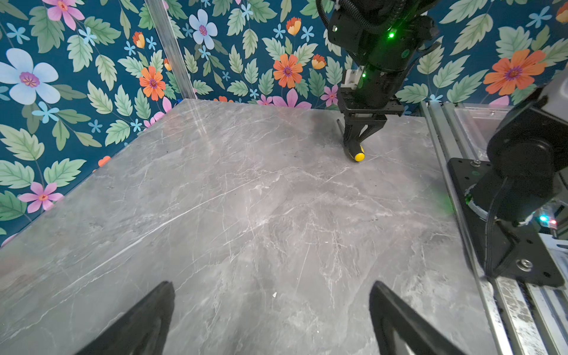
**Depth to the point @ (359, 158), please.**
37.6 cm

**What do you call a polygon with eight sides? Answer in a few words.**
An octagon

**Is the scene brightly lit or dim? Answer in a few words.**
Brightly lit

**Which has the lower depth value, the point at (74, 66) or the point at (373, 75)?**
the point at (373, 75)

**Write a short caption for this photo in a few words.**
Robot arm over a grey marbled table

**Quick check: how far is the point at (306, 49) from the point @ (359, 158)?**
32.1 cm

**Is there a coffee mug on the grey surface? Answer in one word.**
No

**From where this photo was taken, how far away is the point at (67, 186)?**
44.0 cm

